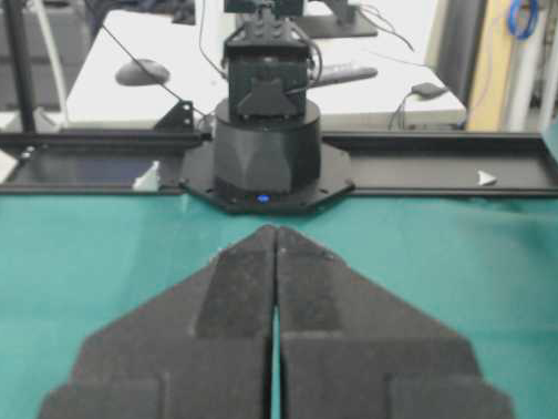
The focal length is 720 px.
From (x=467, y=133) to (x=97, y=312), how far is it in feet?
1.836

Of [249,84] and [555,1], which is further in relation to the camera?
[555,1]

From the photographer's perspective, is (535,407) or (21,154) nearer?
(535,407)

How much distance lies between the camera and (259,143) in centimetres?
75.1

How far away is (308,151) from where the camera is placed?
778 mm

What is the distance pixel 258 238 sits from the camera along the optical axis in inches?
5.56

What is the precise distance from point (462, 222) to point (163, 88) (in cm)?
55.7

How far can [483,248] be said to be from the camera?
28.60 inches

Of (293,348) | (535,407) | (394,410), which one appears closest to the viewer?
(394,410)

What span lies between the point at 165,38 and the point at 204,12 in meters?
0.242

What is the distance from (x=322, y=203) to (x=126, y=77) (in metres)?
0.503

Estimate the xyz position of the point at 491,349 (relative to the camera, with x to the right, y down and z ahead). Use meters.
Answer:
(0.174, 0.115, 0.588)

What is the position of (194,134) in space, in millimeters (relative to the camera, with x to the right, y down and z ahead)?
(-109, -96, 925)

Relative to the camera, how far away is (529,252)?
721mm

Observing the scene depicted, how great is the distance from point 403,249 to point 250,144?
19.1cm

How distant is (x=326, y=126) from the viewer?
1044mm

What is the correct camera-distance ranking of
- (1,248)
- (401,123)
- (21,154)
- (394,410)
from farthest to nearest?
1. (401,123)
2. (21,154)
3. (1,248)
4. (394,410)

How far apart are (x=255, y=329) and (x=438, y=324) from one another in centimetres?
2.6

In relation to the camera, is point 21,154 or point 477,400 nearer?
point 477,400

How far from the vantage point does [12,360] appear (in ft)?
1.842

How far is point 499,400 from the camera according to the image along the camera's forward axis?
81 millimetres

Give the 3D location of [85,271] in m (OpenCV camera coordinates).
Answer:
(-0.181, 0.058, 0.674)

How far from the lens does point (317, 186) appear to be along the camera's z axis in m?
0.799
